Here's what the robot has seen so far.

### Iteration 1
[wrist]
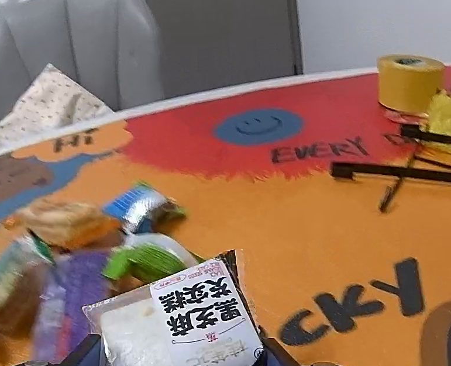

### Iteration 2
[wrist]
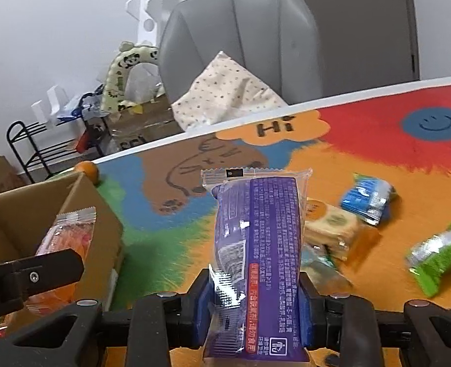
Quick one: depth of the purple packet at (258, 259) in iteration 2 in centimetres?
Around 13.3 cm


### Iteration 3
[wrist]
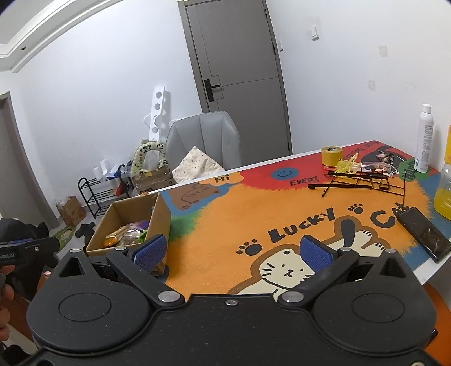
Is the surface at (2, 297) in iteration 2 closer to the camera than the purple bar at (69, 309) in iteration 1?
Yes

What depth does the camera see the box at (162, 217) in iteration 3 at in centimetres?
Around 48.3 cm

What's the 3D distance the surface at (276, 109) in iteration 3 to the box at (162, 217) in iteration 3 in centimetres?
Around 195.1 cm

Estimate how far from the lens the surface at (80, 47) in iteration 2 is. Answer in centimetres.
Around 188.7 cm

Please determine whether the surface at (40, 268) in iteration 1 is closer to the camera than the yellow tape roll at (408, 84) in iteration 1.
Yes

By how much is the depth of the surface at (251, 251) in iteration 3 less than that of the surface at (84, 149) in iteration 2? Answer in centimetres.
160.0 cm

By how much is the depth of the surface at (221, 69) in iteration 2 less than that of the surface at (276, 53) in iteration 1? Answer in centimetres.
101.1 cm

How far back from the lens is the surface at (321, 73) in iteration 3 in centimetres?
Around 119.6 cm

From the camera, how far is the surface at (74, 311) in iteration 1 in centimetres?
Around 22.8 cm

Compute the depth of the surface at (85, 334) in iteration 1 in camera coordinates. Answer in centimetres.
Around 21.4 cm

